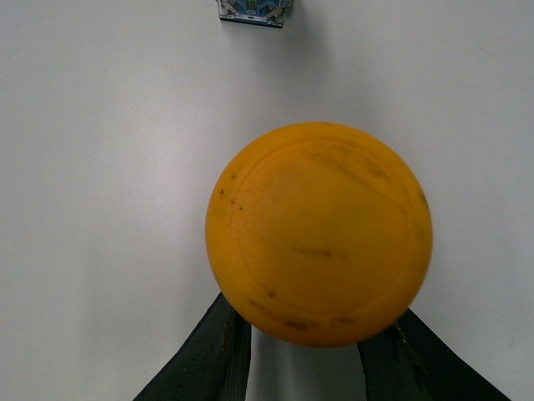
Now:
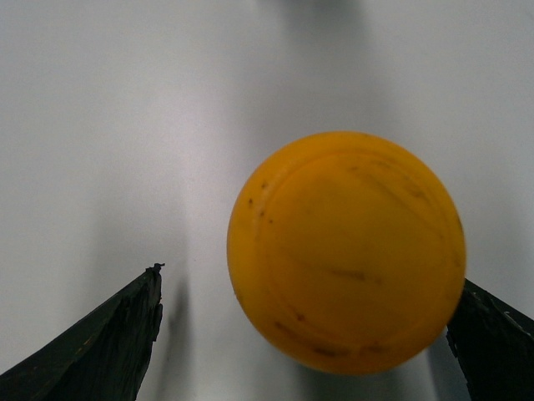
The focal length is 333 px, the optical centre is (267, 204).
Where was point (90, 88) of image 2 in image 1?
[75, 119]
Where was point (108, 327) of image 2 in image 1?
on the gripper
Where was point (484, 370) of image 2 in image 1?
on the gripper
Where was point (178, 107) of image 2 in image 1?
[157, 137]
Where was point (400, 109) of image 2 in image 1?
hidden
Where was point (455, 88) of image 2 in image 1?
[417, 115]
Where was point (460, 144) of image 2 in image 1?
[421, 169]
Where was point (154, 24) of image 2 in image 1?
[136, 59]
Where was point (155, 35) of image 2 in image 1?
[137, 69]
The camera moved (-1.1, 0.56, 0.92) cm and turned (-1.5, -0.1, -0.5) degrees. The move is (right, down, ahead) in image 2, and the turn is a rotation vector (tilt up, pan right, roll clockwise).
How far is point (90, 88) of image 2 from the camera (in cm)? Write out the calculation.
In image 1: (75, 119)
Lens distortion: small
Without the rotation = (75, 119) rotated by (1.5, 0.1, 0.5) degrees = (75, 108)
Parallax in y = 108 - 88 = 20 px
Pixels from centre = 108 - 204 = -96 px
Depth = (focal length × move down - pixels from centre × move ahead) / parallax = (333 × 0.56 - (-96) × 0.92) / 20 = (186.48 - (-88.32)) / 20 = 274.8 / 20 = 13.7 cm
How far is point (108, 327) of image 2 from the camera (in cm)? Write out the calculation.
In image 1: it moves with the camera, so can't triangulate
Depth ≈ 7.1 cm
